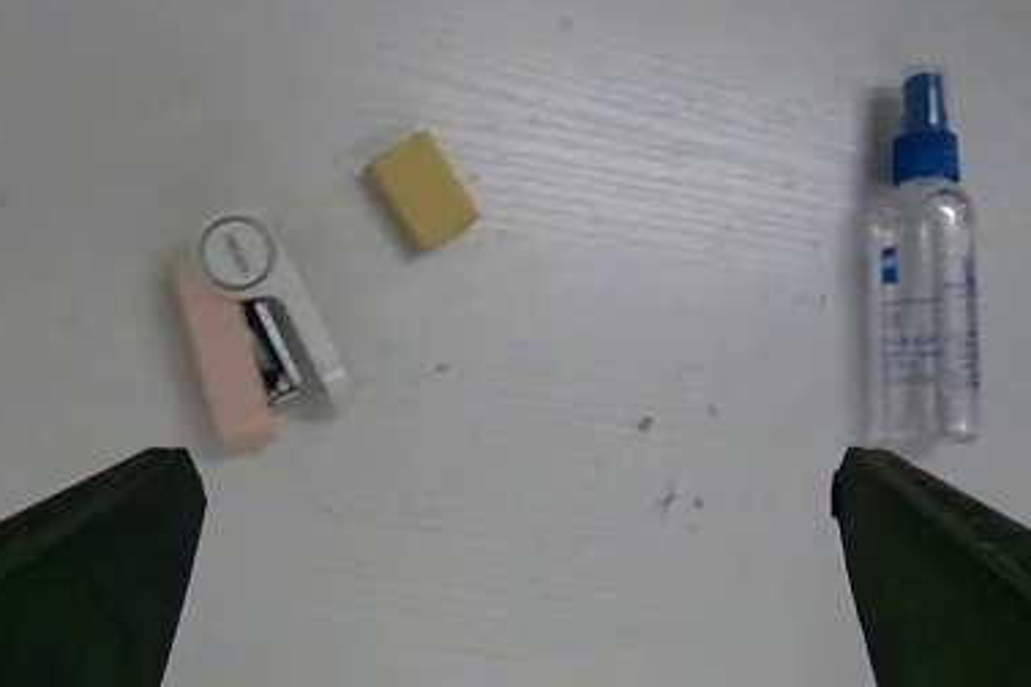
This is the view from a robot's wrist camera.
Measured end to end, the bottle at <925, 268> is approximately 5.2in.
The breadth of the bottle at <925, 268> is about 1.5in.
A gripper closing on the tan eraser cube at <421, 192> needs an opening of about 1.0in.
